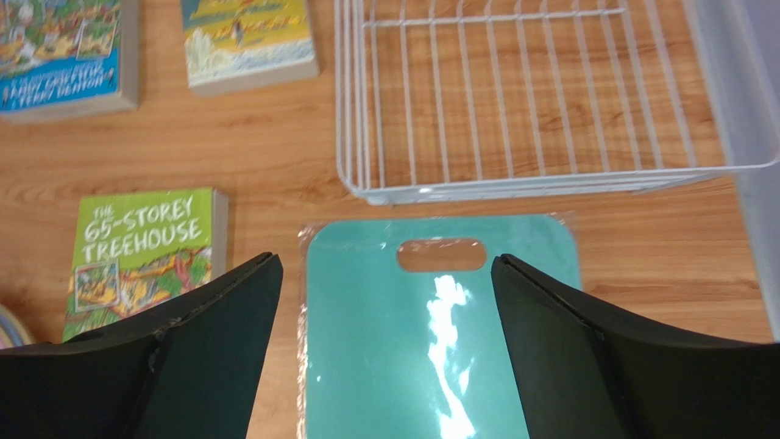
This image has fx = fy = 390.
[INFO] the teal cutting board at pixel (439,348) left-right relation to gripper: Right
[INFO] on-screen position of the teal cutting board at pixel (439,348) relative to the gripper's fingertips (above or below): Below
